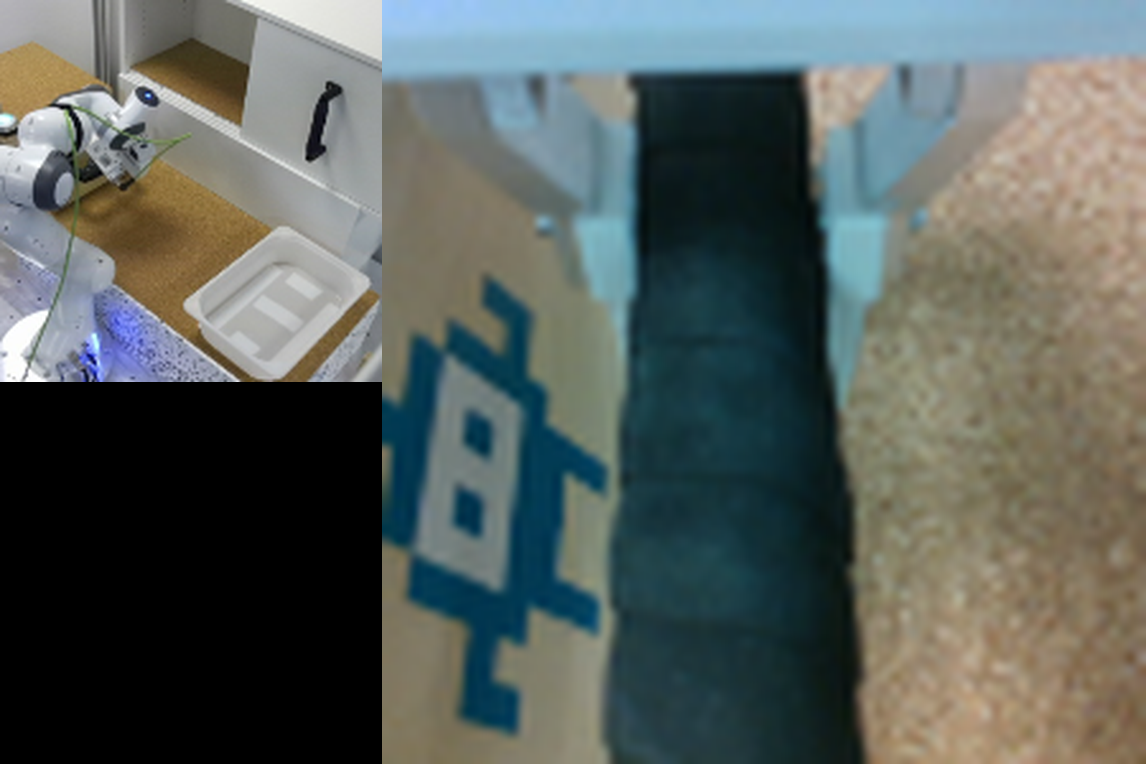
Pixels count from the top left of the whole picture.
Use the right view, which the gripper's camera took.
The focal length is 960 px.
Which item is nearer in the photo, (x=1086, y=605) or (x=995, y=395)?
(x=1086, y=605)

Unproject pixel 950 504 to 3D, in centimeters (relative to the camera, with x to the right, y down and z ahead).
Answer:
(5.0, 3.4, 27.1)

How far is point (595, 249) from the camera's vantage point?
0.146 meters

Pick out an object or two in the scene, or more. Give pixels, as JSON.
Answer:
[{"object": "dark ribbed band", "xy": [723, 459]}]

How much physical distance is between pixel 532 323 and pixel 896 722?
15.3 centimetres

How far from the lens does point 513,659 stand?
143 mm

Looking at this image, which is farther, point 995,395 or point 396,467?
point 995,395

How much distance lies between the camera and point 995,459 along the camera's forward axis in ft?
0.893

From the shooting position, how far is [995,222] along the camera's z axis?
0.309 meters

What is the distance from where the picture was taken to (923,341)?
30.0cm

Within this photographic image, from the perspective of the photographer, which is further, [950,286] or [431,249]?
[950,286]

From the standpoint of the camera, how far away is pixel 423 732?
124 millimetres

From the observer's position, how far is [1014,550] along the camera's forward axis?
0.258m

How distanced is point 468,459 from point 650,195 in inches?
2.02

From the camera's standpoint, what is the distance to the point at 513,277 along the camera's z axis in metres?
0.156

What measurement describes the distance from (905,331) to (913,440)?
3.9 cm

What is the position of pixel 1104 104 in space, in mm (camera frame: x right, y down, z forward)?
(108, -91, 313)
